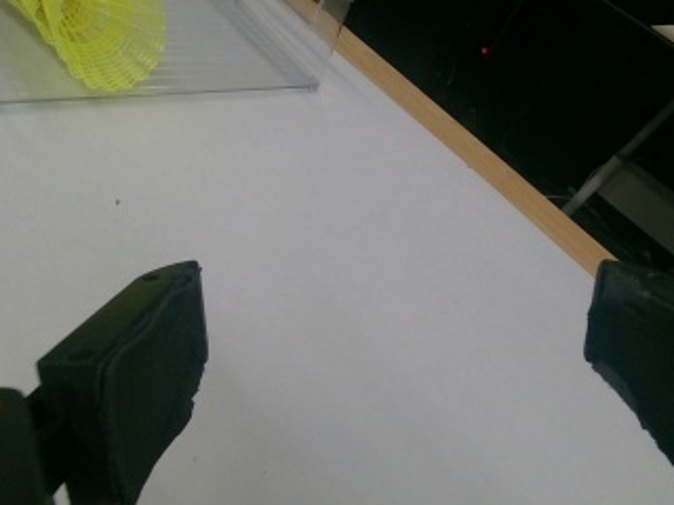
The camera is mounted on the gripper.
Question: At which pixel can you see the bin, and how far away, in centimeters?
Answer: column 258, row 72, 35.3 centimeters

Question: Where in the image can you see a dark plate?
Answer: not in frame

